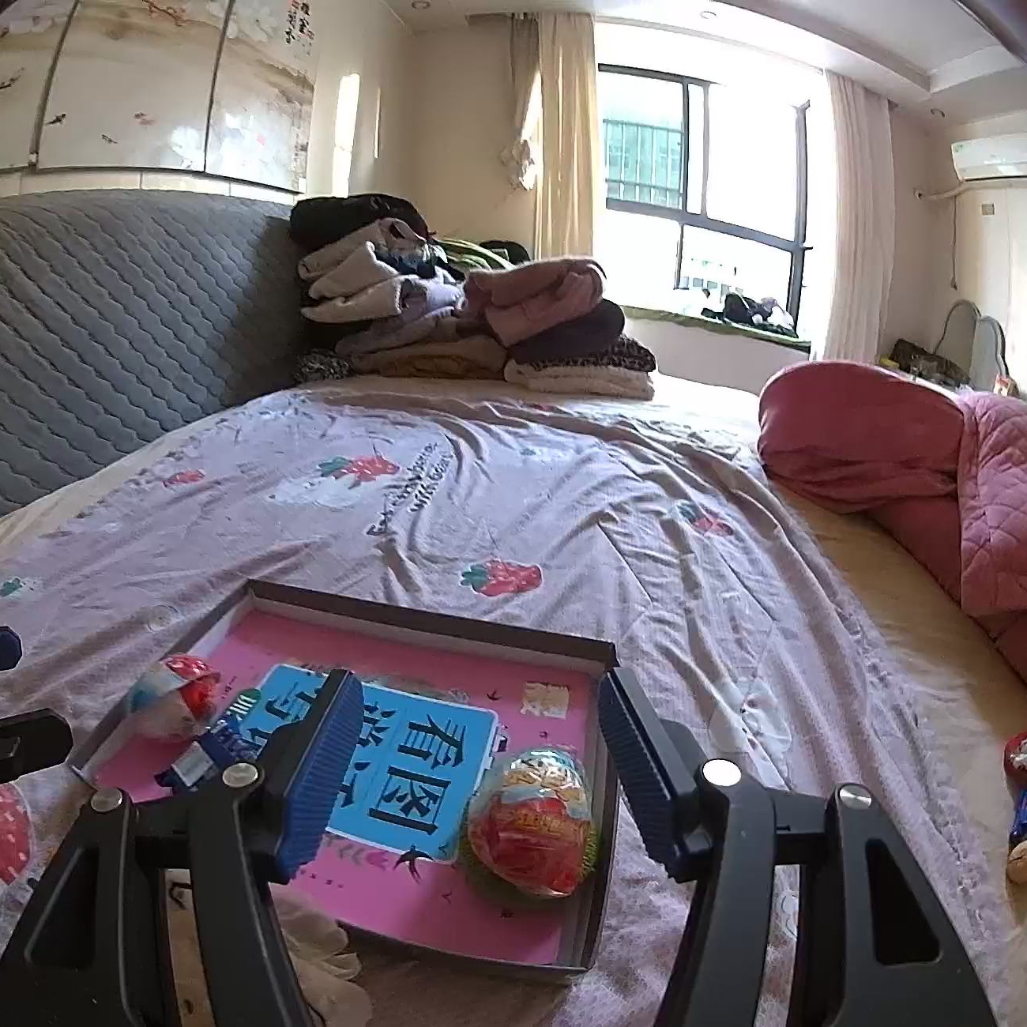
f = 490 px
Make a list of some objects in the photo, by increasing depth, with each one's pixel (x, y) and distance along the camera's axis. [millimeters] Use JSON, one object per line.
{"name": "red wrapped candy ball", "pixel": [530, 824], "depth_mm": 173}
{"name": "blue snack packet", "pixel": [225, 743], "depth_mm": 227}
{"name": "shallow pink box", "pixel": [541, 687], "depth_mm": 322}
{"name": "folded blanket", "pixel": [596, 331], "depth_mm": 1081}
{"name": "folded blanket", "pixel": [520, 302], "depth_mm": 1093}
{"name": "folded blanket", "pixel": [361, 269], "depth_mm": 1118}
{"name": "folded blanket", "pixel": [622, 382], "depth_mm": 1120}
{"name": "folded blanket", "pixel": [383, 299], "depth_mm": 1123}
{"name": "folded blanket", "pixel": [623, 351], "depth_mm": 1136}
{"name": "folded blanket", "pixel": [393, 235], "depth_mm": 1174}
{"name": "folded blanket", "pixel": [477, 355], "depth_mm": 1198}

